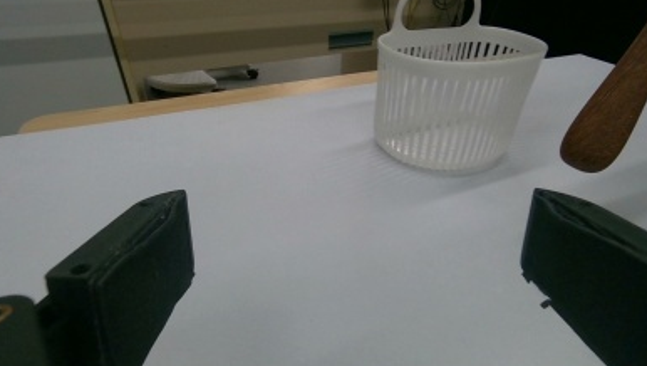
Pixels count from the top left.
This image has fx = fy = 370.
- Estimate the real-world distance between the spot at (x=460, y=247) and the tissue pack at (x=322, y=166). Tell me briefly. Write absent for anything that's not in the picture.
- absent
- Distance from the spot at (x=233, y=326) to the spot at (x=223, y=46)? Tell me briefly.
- roughly 137.0 cm
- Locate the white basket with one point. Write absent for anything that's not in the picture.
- (x=458, y=96)
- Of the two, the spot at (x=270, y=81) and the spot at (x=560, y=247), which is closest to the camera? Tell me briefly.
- The spot at (x=560, y=247) is nearer the lens.
